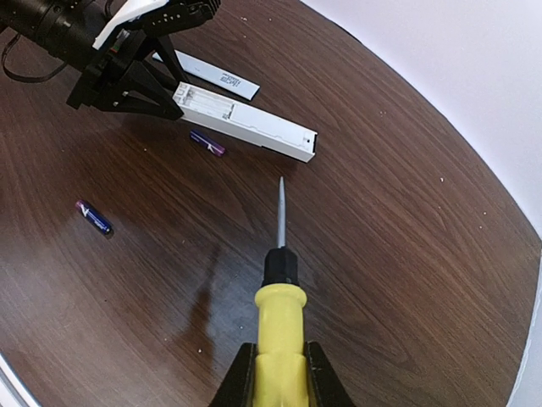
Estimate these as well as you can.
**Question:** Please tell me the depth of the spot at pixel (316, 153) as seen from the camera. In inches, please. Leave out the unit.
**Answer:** 13.2

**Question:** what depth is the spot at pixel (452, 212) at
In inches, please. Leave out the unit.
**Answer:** 14.6

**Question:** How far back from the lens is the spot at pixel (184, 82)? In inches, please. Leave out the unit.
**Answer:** 10.0

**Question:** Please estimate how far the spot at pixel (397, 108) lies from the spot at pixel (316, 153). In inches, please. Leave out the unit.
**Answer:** 8.0

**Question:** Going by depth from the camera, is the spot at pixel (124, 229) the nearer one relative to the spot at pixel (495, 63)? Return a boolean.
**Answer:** True

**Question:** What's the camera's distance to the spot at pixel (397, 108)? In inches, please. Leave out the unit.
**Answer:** 16.8

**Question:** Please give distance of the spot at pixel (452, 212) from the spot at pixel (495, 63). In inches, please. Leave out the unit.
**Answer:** 11.3

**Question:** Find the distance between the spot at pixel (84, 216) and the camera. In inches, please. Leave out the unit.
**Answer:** 9.0

